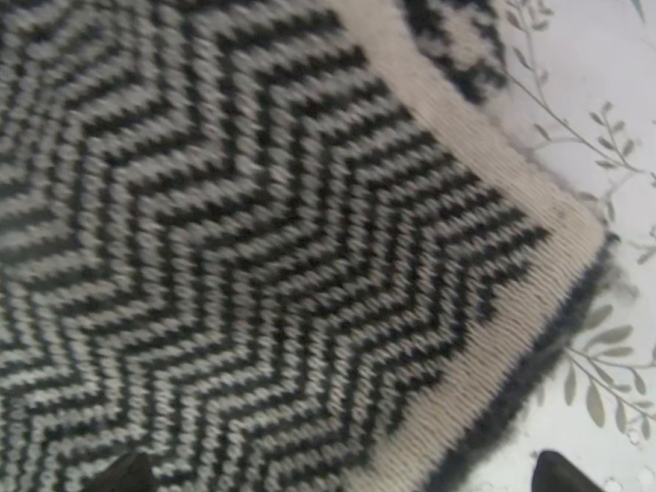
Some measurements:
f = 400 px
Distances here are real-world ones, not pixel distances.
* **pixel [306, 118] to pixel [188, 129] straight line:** 0.032 m.
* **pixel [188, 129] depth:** 0.112 m.
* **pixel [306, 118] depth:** 0.114 m.
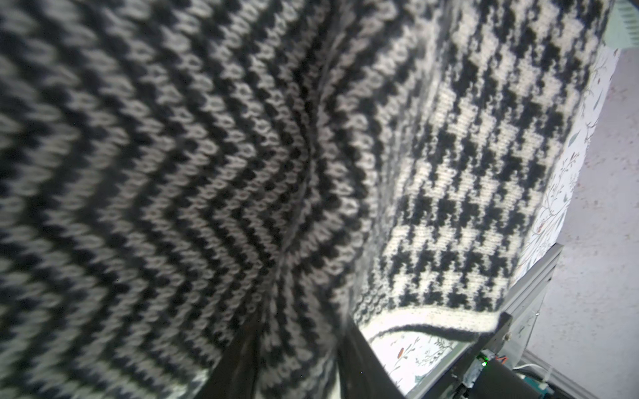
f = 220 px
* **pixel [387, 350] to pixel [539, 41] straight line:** 0.187 m.
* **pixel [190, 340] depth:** 0.083 m.
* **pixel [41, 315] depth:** 0.061 m.
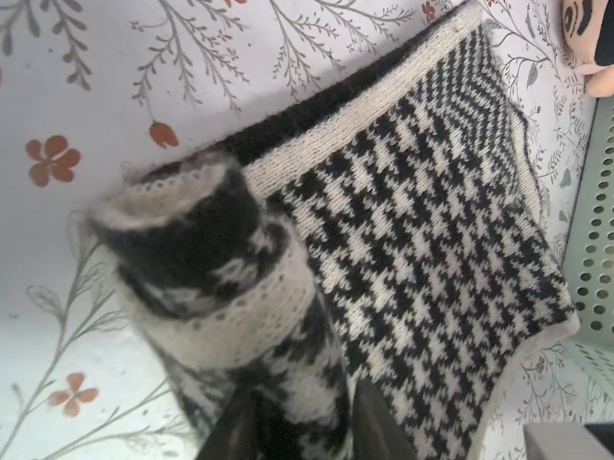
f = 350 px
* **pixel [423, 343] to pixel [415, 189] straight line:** 0.087 m.
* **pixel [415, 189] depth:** 0.203 m.
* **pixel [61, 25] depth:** 0.120 m.
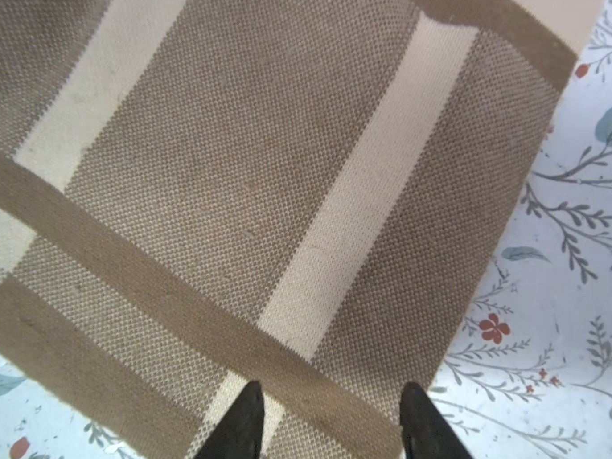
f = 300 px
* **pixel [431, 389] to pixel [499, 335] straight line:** 0.043 m.
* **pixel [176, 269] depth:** 0.154 m.
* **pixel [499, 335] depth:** 0.143 m.
